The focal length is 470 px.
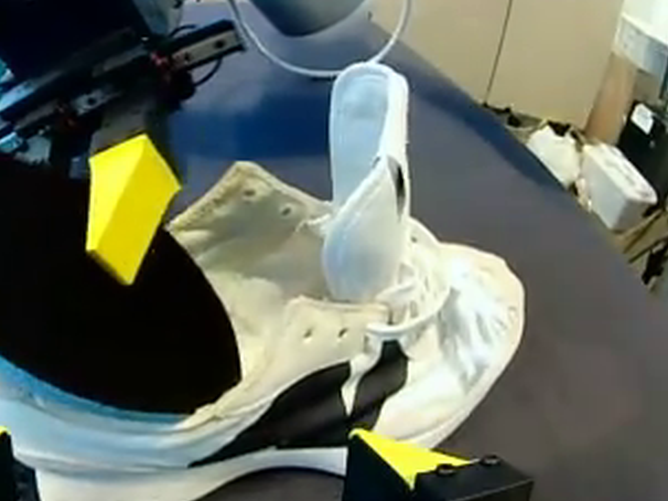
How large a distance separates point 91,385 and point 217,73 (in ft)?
1.710

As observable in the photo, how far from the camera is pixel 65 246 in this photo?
0.361 ft

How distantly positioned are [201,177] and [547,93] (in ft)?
9.157

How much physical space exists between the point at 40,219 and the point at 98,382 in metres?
0.047

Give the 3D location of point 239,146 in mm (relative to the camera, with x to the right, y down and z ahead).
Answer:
(-85, -97, 420)

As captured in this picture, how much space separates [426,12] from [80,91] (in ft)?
7.660

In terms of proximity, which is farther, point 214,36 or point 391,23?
point 391,23

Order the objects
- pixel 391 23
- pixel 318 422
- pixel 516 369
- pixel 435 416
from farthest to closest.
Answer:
pixel 391 23
pixel 516 369
pixel 435 416
pixel 318 422

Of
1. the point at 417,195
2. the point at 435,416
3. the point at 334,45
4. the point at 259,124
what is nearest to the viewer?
the point at 435,416

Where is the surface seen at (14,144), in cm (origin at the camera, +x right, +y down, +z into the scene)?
(-13.9, -5.0, 16.9)

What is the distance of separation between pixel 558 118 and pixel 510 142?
2.592 meters

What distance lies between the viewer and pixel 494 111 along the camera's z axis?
8.579ft

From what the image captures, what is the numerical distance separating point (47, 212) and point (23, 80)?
0.351ft

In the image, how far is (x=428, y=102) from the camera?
23.36 inches

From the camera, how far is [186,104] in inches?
18.59

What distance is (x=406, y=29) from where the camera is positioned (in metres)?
2.181

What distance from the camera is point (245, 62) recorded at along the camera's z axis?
0.594m

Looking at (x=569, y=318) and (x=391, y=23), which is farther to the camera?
(x=391, y=23)

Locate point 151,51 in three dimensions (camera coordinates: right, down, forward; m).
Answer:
(-0.069, -0.082, 0.166)

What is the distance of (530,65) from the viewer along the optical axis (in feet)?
7.932

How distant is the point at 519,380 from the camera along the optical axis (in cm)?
28.3

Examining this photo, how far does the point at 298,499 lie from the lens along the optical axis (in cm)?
20.0

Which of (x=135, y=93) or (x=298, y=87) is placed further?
(x=298, y=87)
